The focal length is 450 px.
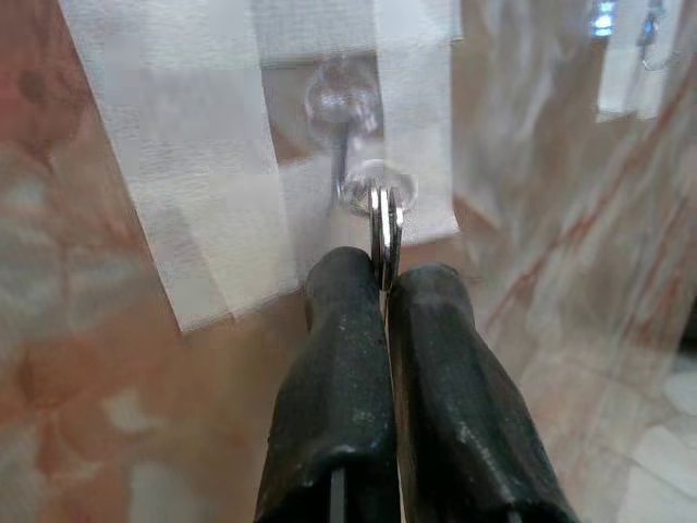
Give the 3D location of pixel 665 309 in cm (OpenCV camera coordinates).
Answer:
(33.8, 5.3, 47.1)

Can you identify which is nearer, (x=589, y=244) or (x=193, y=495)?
(x=193, y=495)

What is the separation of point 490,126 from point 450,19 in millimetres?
41

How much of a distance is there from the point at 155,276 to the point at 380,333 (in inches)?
2.00

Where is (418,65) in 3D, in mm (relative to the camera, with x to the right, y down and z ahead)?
(19, -53, 120)

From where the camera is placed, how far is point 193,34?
0.08 meters

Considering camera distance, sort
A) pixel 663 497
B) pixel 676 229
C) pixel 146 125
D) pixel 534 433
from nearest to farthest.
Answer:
pixel 534 433, pixel 146 125, pixel 676 229, pixel 663 497

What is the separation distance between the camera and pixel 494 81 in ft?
0.48

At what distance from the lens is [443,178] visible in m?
0.14

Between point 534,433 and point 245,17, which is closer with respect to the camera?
point 534,433

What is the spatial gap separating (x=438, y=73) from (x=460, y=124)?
0.02m

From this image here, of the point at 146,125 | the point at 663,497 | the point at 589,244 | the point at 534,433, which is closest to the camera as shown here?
the point at 534,433

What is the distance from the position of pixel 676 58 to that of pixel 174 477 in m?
0.31

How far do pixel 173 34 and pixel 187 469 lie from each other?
100mm

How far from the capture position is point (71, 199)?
79mm

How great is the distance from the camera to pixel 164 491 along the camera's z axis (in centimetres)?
11.0

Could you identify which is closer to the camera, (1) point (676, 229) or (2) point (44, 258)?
(2) point (44, 258)

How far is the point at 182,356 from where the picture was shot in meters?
0.10

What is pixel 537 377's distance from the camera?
10.13 inches

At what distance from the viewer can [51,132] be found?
0.07m

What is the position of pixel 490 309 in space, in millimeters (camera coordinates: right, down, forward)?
(60, 22, 191)

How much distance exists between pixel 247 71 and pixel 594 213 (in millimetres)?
210

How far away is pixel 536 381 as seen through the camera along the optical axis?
25.8 cm
